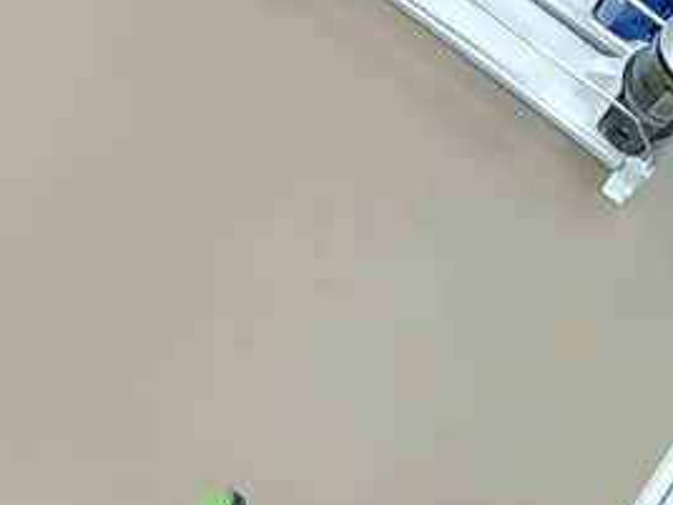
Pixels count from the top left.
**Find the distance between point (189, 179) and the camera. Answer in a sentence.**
The distance from the camera to point (189, 179) comes out to 58.6 centimetres.

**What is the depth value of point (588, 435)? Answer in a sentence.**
From where the picture was taken, point (588, 435) is about 56.3 centimetres away.

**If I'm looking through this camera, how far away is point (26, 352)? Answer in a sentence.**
Point (26, 352) lies at roughly 55.3 centimetres from the camera.

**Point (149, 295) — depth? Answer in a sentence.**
In this image, the depth of point (149, 295) is roughly 56.7 centimetres.

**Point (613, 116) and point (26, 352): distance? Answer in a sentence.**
Going straight from point (613, 116) to point (26, 352) covers 41.4 centimetres.

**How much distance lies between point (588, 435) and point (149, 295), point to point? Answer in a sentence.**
The 3D distance between point (588, 435) and point (149, 295) comes to 29.4 centimetres.

